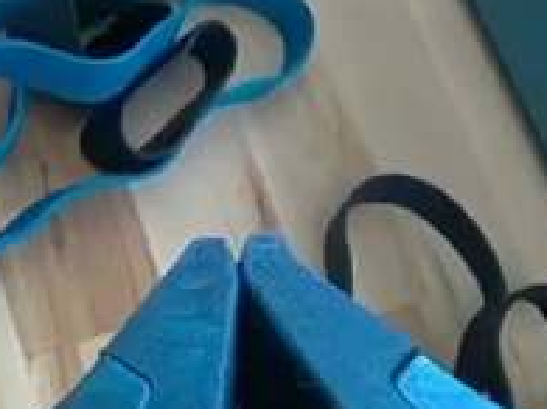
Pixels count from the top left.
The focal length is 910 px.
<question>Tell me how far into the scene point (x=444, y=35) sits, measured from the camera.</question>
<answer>34 centimeters</answer>
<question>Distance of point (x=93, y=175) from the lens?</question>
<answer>25 centimeters</answer>
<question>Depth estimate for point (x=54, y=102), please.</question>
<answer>25 centimeters</answer>
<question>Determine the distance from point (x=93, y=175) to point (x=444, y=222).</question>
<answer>11 centimeters</answer>
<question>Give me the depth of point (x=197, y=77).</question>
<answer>28 centimeters</answer>
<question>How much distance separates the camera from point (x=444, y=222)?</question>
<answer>29 centimeters</answer>
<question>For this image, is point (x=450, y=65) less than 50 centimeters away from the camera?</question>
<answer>Yes</answer>
